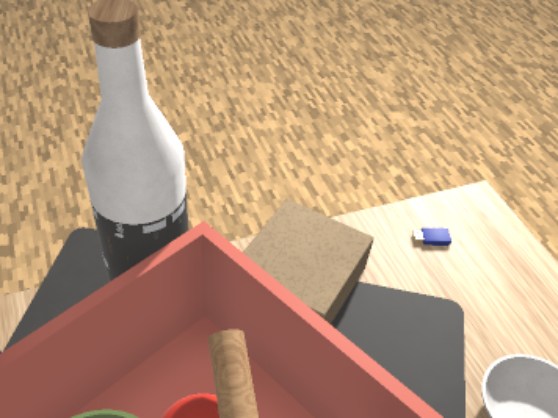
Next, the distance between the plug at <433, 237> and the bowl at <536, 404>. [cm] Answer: about 19.6 cm
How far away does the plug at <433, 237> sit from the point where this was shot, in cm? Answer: about 65.3 cm
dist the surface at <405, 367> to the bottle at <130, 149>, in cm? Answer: about 31.7 cm
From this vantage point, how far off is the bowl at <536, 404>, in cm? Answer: about 52.9 cm
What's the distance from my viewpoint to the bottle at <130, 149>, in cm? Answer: about 40.7 cm
